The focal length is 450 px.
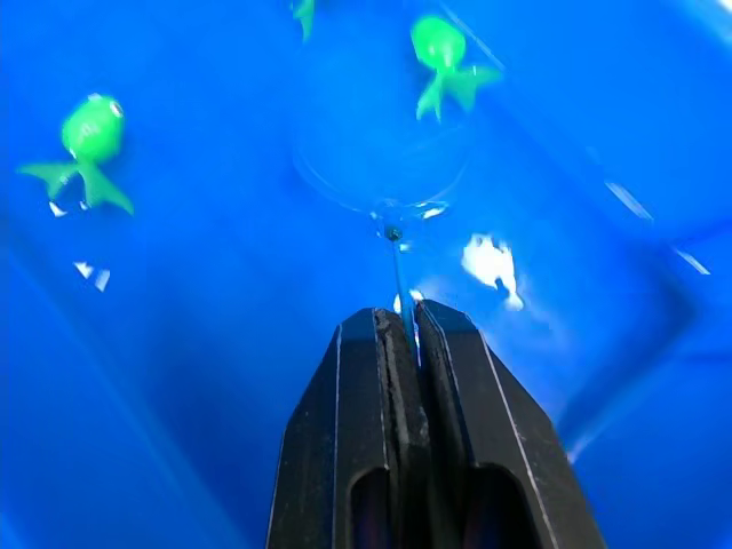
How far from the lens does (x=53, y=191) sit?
5.72 inches

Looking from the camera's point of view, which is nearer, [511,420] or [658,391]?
[511,420]

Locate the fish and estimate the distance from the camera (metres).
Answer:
[89,134], 0.141 metres

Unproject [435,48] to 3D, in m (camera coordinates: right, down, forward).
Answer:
(0.024, -0.079, 0.158)

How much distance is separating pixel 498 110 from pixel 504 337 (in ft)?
0.268

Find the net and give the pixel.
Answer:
(383, 172)

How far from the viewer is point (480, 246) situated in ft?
0.491

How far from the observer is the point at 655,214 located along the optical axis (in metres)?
0.148

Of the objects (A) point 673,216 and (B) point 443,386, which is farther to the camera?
(A) point 673,216

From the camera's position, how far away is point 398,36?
0.165 metres

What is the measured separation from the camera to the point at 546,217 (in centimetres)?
15.4

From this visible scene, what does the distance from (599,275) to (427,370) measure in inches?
4.04

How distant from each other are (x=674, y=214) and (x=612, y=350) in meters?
0.049

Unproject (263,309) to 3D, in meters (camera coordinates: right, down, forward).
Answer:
(-0.032, 0.012, 0.139)

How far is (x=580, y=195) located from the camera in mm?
156

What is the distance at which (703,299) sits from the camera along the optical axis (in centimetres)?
14.3

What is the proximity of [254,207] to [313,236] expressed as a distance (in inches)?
0.88

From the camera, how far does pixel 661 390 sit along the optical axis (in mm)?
135
